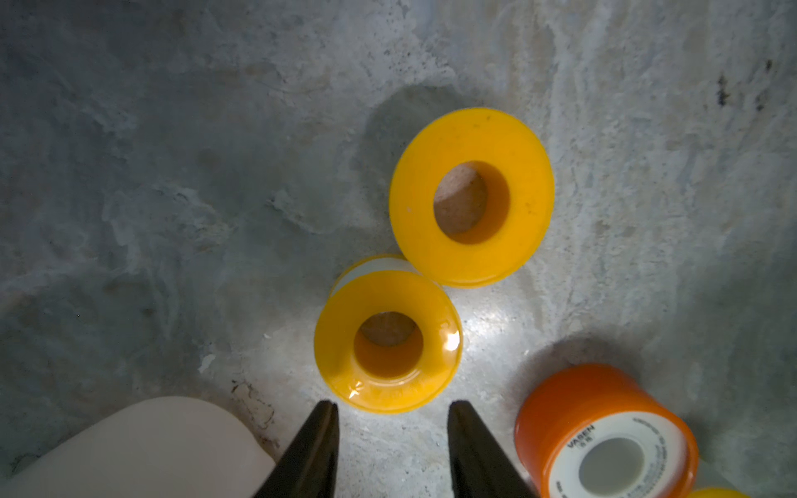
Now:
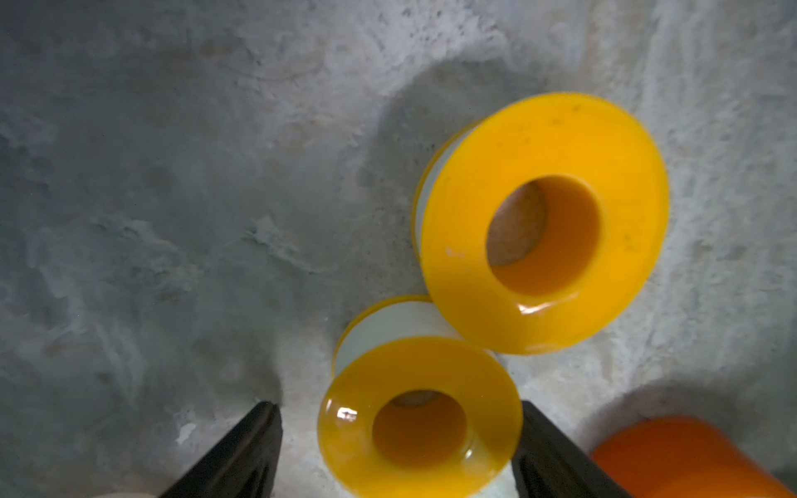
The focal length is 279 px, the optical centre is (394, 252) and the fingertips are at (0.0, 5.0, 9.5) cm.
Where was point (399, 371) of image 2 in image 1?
[372, 297]
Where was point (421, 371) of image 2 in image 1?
[388, 297]
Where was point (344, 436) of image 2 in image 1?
[332, 350]
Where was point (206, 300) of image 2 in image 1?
[233, 252]
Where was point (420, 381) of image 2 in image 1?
[387, 305]
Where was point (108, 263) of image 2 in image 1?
[162, 220]
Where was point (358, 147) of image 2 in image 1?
[351, 142]
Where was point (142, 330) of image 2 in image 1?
[181, 275]
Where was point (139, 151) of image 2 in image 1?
[195, 138]
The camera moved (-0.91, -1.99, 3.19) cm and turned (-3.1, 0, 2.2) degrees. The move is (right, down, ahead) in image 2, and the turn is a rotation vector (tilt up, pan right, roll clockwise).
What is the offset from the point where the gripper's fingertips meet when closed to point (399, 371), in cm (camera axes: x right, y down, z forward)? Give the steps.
Match in image 1: (372, 297)
Lens distortion: small
Without the rotation = (372, 297) rotated by (3.1, 0, -2.2) degrees = (374, 282)
Parallax in y = 282 - 371 = -89 px
Pixels from centre = 282 - 252 = 30 px
Depth = (focal length · move down - pixels from centre · move ahead) / parallax = (279 · (-1.99) - 30 · 3.19) / (-89) = (-555.21 - 95.7) / (-89) = -650.91 / (-89) = 7.3 cm
Right of the camera ≈ 0.1 cm
Down from the camera ≈ 2.9 cm
Offset = (right, down, depth) - fingertips = (0.1, 2.9, 7.3) - (0.0, 5.0, 9.5) = (0.1, -2.1, -2.2) cm
Would the fingertips close on that exact spot? no
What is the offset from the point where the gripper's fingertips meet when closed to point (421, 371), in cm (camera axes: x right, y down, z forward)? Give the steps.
Match in image 1: (388, 297)
Lens distortion: small
Without the rotation = (388, 297) rotated by (3.1, 0, -2.2) degrees = (389, 282)
Parallax in y = 282 - 371 = -89 px
Pixels from centre = 282 - 252 = 30 px
Depth = (focal length · move down - pixels from centre · move ahead) / parallax = (279 · (-1.99) - 30 · 3.19) / (-89) = (-555.21 - 95.7) / (-89) = -650.91 / (-89) = 7.3 cm
Right of the camera ≈ 0.7 cm
Down from the camera ≈ 2.9 cm
Offset = (right, down, depth) - fingertips = (0.7, 2.9, 7.3) - (0.0, 5.0, 9.5) = (0.7, -2.1, -2.2) cm
Would the fingertips close on that exact spot? no
